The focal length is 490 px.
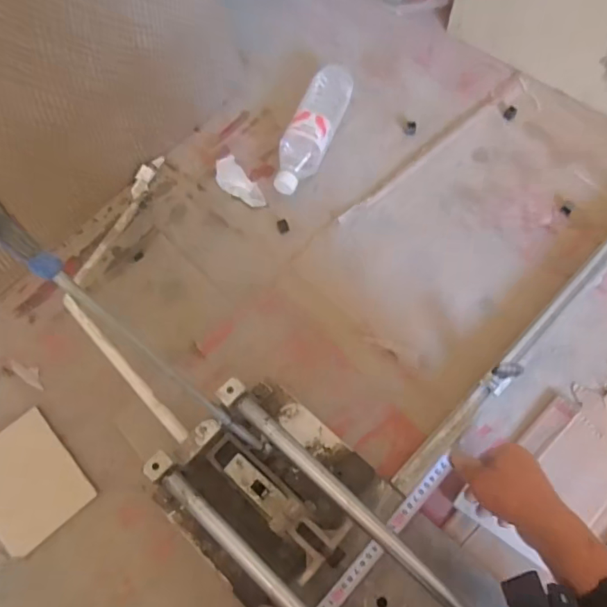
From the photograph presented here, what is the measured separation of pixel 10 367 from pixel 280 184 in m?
0.44

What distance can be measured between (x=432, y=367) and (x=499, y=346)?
0.290 ft

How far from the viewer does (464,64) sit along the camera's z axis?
84.5cm

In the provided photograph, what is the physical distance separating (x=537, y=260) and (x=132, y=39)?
613mm

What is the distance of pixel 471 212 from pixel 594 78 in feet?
0.90

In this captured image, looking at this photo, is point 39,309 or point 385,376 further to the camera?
point 39,309

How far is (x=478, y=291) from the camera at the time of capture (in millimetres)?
652

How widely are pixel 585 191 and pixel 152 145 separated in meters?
0.64

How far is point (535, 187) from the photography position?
72.0 cm

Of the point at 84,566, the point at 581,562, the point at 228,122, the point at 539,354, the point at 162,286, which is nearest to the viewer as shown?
the point at 581,562

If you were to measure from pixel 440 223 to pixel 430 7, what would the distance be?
399 millimetres

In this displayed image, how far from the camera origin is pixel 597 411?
576mm

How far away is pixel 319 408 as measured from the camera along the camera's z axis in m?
0.61

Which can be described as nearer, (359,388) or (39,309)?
(359,388)

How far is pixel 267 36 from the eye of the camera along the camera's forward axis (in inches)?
32.09

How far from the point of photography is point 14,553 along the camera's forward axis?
0.56m

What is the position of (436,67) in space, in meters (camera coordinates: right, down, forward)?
(0.226, -0.389, 0.837)

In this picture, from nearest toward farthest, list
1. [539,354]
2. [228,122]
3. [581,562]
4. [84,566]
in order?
[581,562]
[84,566]
[539,354]
[228,122]

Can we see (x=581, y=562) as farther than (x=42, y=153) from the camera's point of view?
No

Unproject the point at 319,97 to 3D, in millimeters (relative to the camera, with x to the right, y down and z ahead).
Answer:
(29, -312, 776)

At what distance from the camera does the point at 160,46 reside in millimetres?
706

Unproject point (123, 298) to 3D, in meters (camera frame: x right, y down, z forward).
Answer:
(-0.242, -0.002, 0.681)

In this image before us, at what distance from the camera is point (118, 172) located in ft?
2.45
